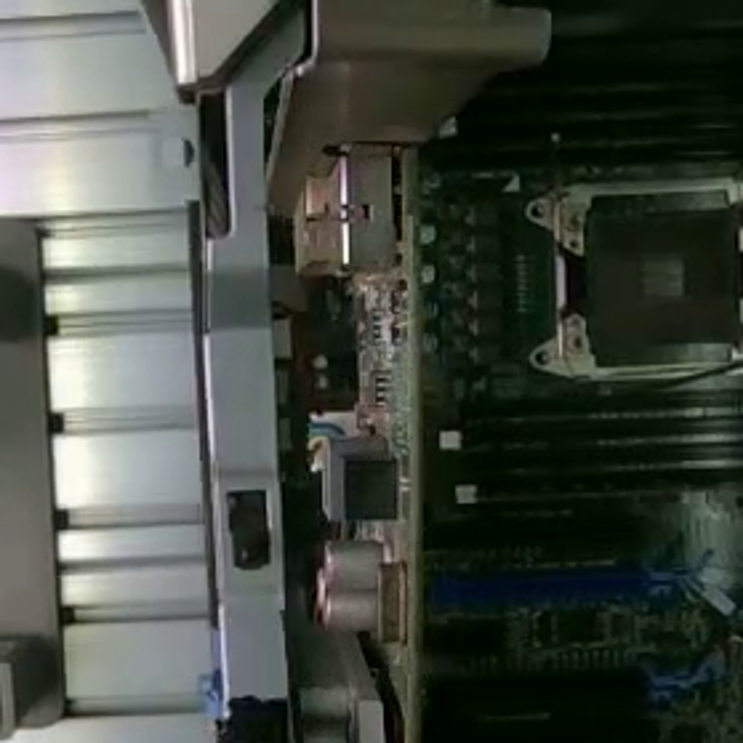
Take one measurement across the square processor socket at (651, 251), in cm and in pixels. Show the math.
Actual size ≈ 7.3 cm
Edge pixels: (649, 184), (657, 373)
Size in the image = √((657 − 649)² + (373 − 184)²) = 189 px
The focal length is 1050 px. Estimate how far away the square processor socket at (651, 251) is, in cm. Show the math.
Depth = focal length × actual size / size in the image = 1050 × 7.3 / 189 = 40.6 cm
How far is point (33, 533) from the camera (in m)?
0.430
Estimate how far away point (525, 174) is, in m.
0.402
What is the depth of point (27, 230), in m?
0.421
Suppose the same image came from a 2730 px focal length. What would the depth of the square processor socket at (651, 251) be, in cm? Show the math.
Depth = focal length × actual size / size in the image = 2730 × 7.3 / 189 = 105.4 cm
